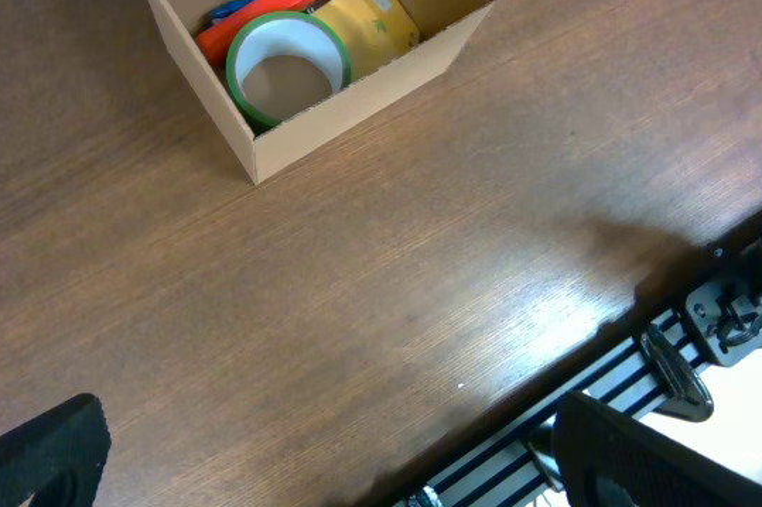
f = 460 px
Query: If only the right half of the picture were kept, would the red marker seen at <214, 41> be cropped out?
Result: yes
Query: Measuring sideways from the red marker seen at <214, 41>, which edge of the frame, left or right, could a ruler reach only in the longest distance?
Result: right
